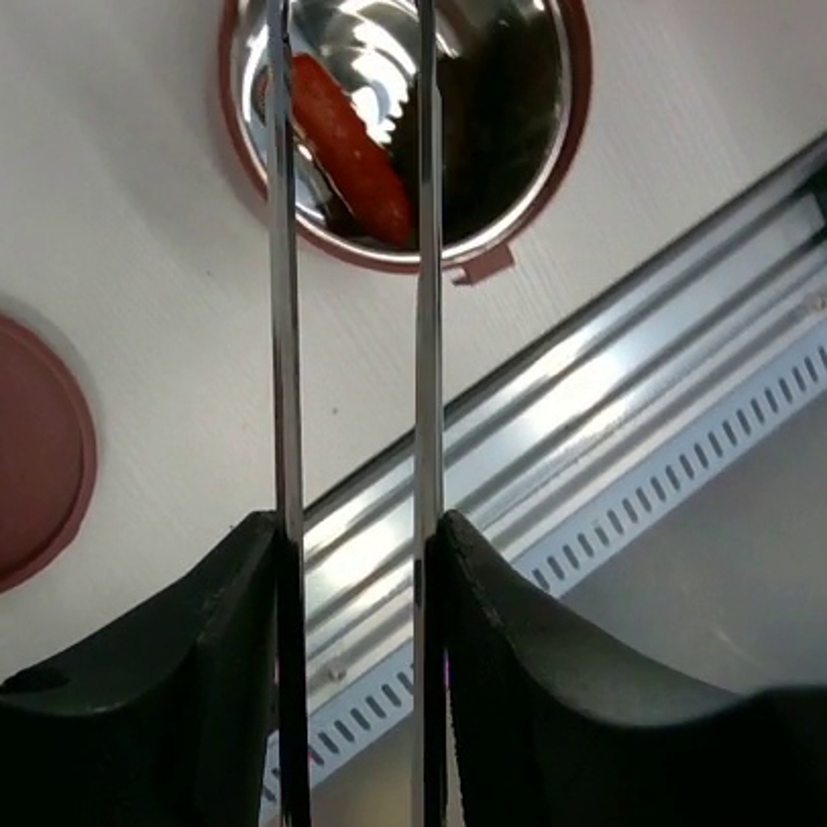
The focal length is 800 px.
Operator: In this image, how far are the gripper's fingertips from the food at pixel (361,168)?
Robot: That's about 0.24 meters.
